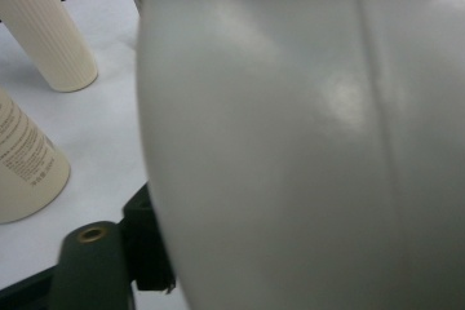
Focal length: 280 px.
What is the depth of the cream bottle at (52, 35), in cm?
29.0
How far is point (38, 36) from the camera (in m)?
0.28
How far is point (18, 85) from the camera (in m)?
0.34
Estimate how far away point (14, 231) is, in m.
0.23
